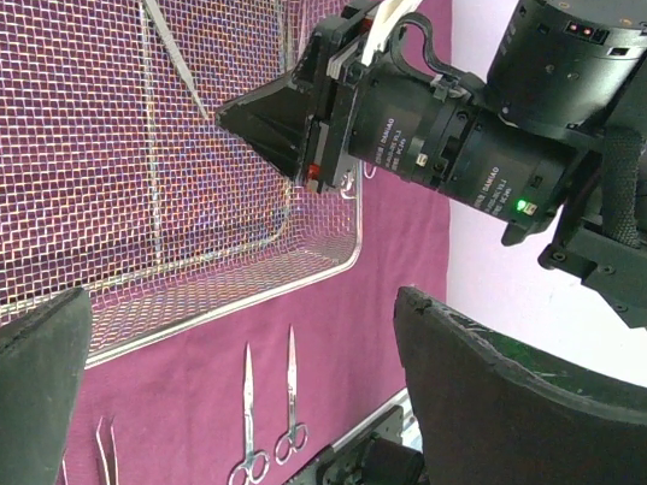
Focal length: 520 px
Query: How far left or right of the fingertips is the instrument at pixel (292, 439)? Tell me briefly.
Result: Should be 4.6 centimetres right.
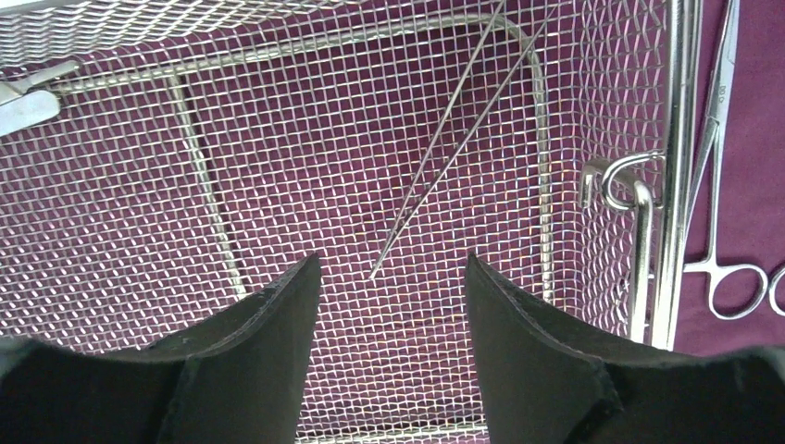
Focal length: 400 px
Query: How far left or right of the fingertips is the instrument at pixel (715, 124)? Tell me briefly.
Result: Should be 13.8 centimetres right.
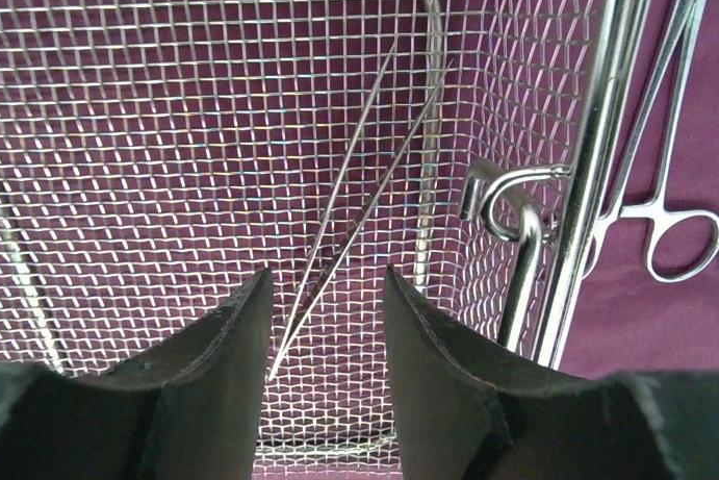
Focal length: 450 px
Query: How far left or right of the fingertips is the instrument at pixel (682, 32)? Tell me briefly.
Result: Should be 10.8 centimetres right.
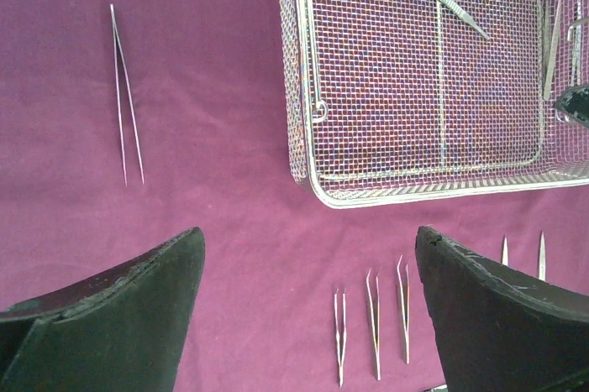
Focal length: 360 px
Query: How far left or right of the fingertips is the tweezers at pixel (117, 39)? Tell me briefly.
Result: Should be 14.4 centimetres left.
